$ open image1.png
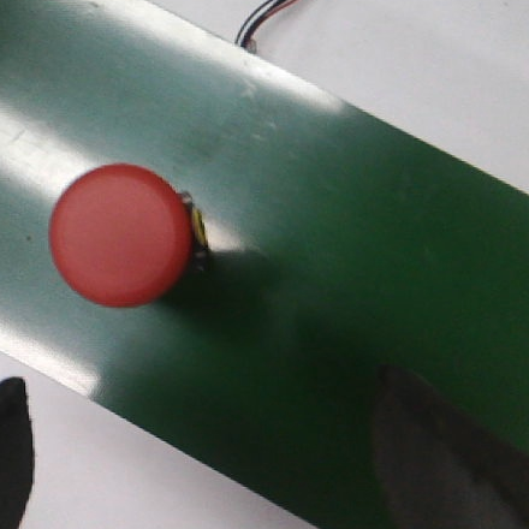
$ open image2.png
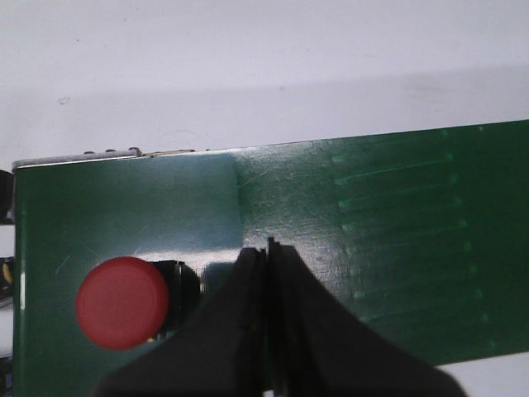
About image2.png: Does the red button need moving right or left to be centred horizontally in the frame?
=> Right.
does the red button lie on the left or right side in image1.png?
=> Left.
